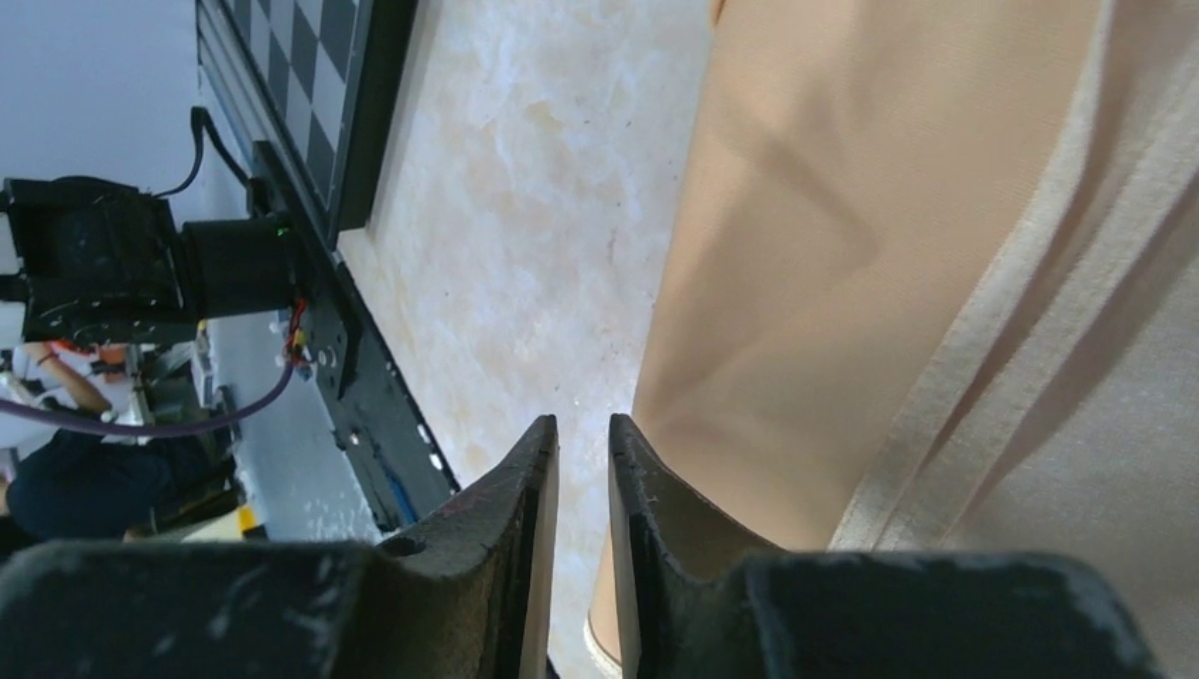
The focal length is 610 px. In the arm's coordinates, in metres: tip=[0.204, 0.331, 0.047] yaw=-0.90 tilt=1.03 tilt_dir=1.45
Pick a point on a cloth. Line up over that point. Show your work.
Cloth: at (918, 388)
Spot straight below the gripper: (681, 400)
Gap right in the picture ≈ 0.063 m
Gap up in the picture ≈ 0.017 m
Picture right, in the arm's axes = (cos(yaw), sin(yaw)) = (cos(-0.90), sin(-0.90)) = (0.622, -0.783)
Picture up, in the arm's axes = (-sin(yaw), cos(yaw)) = (0.783, 0.622)
Move = gap right × picture right + gap up × picture up = 0.063 × (0.622, -0.783) + 0.017 × (0.783, 0.622) = (0.052, -0.039) m
Target = tip + move = (0.204, 0.331) + (0.052, -0.039) = (0.256, 0.292) m
Distance to move = √(0.052² + (-0.039)²) = 0.065 m
Lined up before the move (within 0.02 m)? 0.065 ≥ 0.02, so no
